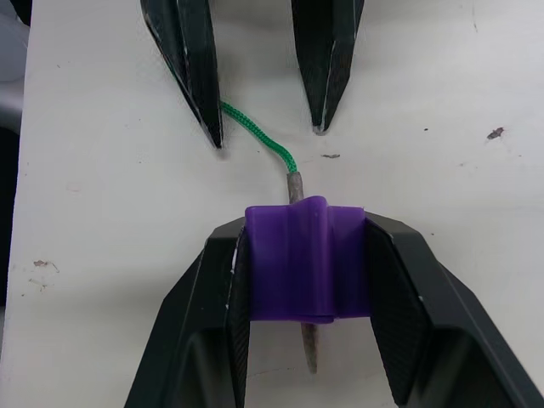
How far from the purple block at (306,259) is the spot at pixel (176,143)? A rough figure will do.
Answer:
6 cm
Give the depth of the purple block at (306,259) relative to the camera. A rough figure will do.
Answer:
8 cm
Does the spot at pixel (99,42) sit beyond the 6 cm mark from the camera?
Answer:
Yes
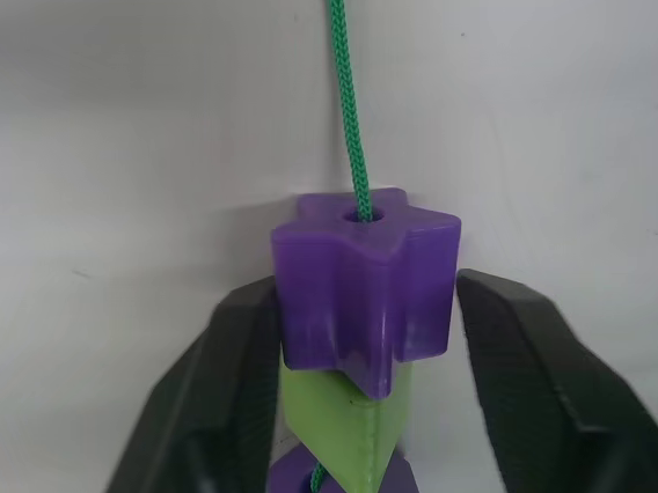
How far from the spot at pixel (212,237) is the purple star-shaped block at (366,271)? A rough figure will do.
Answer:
4 cm
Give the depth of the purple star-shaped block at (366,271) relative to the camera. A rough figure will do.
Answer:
8 cm
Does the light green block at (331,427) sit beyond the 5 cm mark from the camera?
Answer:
Yes
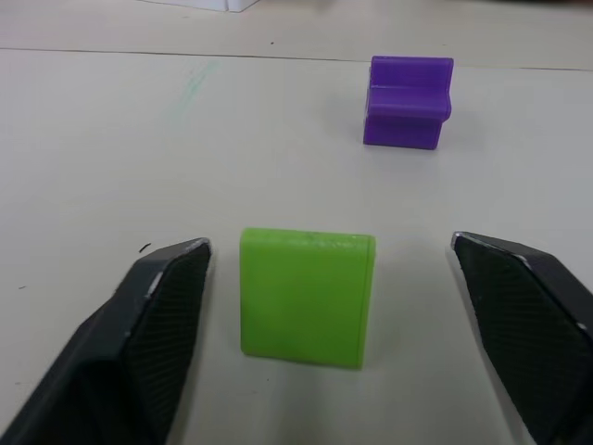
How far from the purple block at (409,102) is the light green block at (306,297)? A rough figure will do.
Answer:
9 cm
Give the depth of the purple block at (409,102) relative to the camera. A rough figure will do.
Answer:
14 cm
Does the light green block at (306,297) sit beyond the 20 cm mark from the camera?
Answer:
No
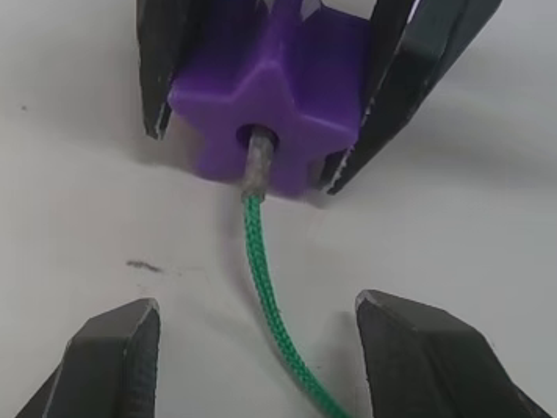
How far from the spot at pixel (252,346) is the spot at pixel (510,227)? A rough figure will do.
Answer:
6 cm
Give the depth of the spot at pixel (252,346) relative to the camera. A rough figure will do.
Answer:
10 cm
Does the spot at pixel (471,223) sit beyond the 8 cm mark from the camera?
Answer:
Yes
